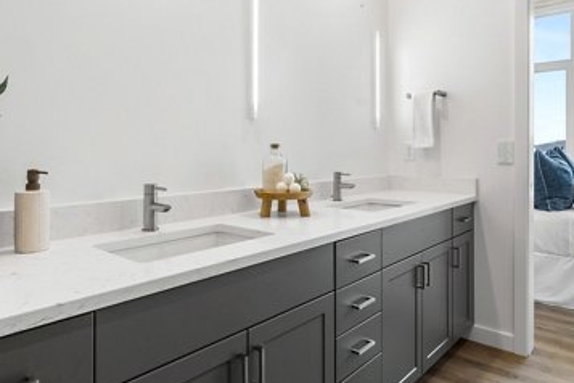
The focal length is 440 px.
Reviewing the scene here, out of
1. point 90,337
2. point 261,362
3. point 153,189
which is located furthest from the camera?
point 153,189

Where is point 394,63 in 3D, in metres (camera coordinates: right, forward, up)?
(0.72, 2.87, 0.86)

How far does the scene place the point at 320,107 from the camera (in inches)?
93.0

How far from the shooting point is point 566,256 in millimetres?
3052

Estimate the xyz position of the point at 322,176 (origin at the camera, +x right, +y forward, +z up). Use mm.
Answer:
(197, 2391, 87)

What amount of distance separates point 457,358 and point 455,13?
1.99 m

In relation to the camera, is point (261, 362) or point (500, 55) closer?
point (261, 362)

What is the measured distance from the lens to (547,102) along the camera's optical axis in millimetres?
4430

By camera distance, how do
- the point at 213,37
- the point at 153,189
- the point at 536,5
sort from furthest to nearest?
1. the point at 536,5
2. the point at 213,37
3. the point at 153,189

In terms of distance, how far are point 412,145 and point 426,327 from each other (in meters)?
1.17

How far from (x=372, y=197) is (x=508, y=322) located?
1.03 meters

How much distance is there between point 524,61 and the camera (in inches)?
90.9

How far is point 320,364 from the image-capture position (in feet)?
4.66

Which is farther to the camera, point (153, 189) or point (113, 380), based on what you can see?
point (153, 189)

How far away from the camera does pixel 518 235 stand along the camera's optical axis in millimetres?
2394

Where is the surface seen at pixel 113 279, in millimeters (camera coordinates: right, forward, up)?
(-358, 933, -180)

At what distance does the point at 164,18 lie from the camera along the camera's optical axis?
162cm

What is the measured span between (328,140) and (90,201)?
4.45ft

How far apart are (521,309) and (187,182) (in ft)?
6.34

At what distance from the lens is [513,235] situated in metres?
2.42

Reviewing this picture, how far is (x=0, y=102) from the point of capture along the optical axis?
1.25 metres

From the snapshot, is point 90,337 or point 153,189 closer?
point 90,337

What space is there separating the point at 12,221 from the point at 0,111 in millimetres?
306
